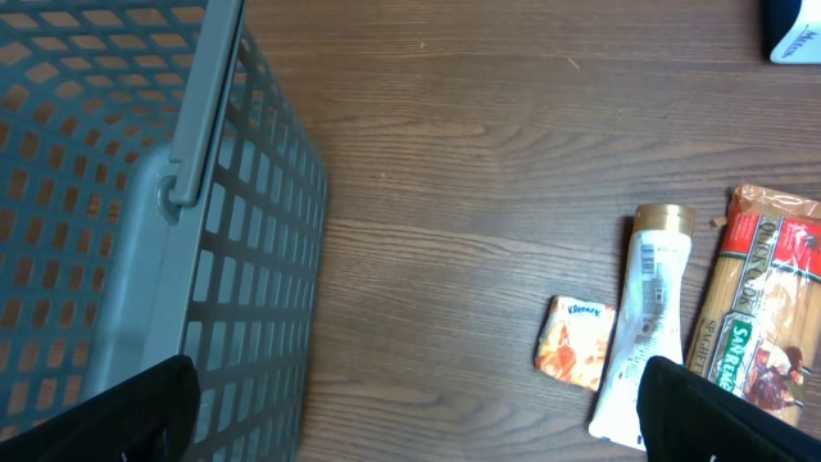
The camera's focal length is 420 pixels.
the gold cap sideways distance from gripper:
right: 8.8 in
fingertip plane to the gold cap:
10.2 in
